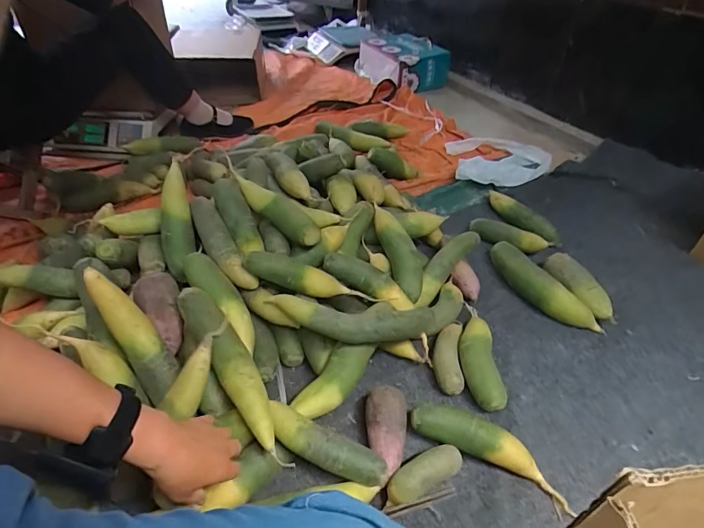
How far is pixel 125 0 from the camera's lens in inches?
43.69

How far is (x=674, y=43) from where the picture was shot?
1.56m

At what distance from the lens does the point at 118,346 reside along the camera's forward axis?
0.61m

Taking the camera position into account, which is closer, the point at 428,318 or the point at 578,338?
the point at 428,318

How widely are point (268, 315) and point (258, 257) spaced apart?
10.9 cm

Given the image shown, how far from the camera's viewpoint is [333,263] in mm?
833

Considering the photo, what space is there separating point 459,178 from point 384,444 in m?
0.87

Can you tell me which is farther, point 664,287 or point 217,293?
point 664,287

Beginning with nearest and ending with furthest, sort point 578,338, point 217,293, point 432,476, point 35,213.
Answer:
point 432,476 → point 217,293 → point 578,338 → point 35,213

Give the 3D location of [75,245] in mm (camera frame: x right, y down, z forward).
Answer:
(-550, -36, 843)

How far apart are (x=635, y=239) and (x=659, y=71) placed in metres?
1.00

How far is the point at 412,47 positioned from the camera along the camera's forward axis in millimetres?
1976

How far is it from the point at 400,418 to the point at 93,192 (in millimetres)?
1055

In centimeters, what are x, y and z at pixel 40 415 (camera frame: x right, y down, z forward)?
(-25.0, 12.2, 34.1)

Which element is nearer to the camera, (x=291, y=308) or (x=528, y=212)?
(x=291, y=308)

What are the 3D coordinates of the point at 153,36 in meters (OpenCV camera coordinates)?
(-0.592, -0.680, 1.264)

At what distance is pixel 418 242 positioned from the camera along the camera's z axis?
1.06 meters

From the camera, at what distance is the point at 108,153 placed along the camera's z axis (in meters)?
1.32

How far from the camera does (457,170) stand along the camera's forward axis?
1.26 m

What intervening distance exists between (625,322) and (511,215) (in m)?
0.39

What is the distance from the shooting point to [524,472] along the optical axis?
616 mm

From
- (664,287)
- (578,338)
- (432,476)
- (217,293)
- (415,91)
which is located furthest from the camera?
(415,91)

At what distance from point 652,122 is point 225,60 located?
1818 mm
